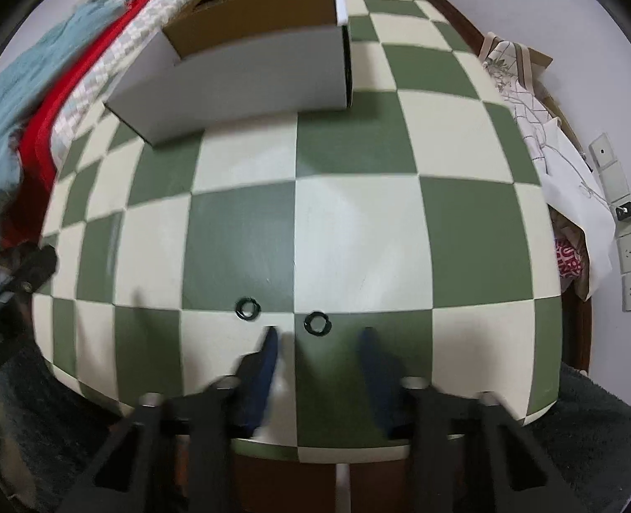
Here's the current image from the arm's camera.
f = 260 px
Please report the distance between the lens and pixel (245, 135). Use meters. approx. 0.168m
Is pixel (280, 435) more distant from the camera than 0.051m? yes
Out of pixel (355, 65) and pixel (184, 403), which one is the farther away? pixel (355, 65)
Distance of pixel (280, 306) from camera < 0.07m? no
